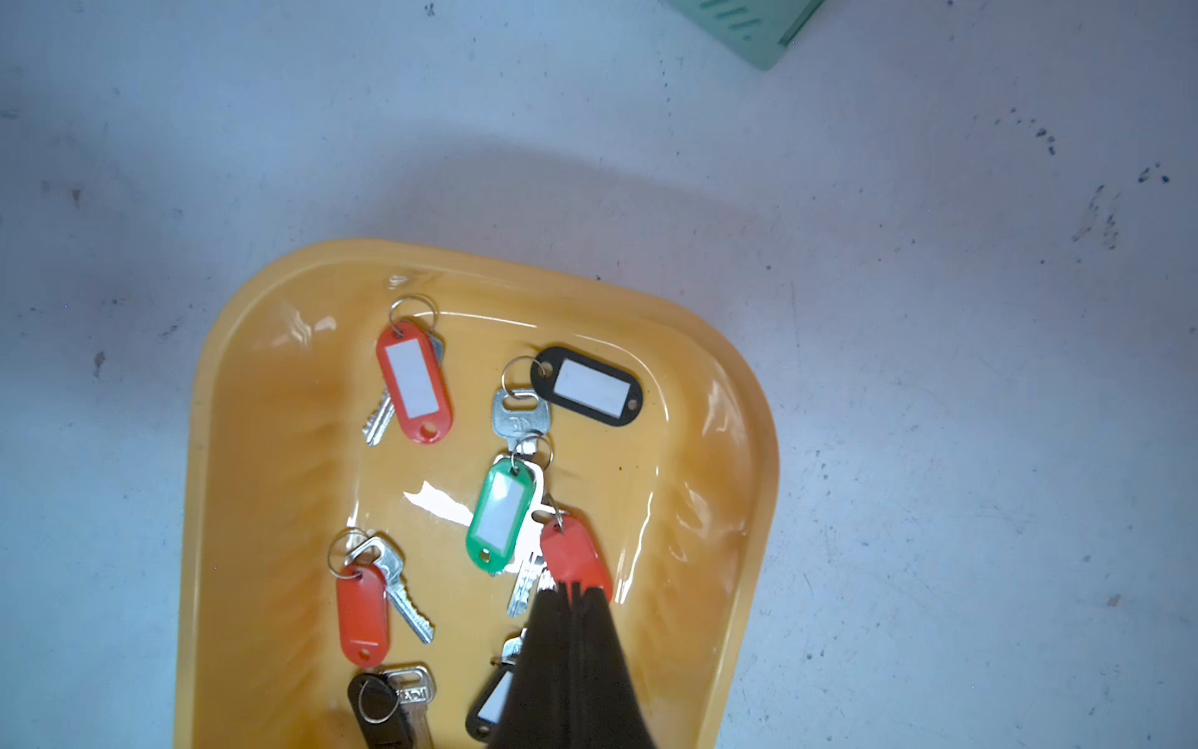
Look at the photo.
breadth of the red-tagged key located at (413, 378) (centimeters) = 2
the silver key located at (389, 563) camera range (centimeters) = 19
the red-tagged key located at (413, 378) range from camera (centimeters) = 17
